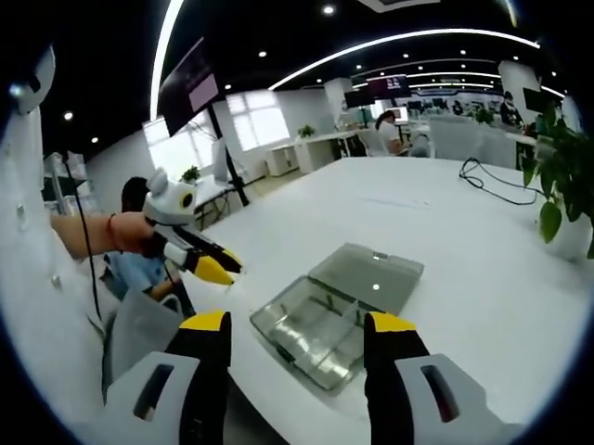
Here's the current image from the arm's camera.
Which sits in front relative to the camera, the surface at <305, 272> or the surface at <340, 296>? Reply in plain English. Answer: For the surface at <305, 272> versus the surface at <340, 296>, closer to the camera is the surface at <340, 296>.
Does the surface at <248, 252> appear deeper in the image than the surface at <141, 131>? Answer: No.
Camera distance of the box? Reply in plain English. Answer: The box has a depth from the camera of 309 millimeters.
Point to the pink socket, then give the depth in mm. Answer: I can't find the pink socket in this picture.
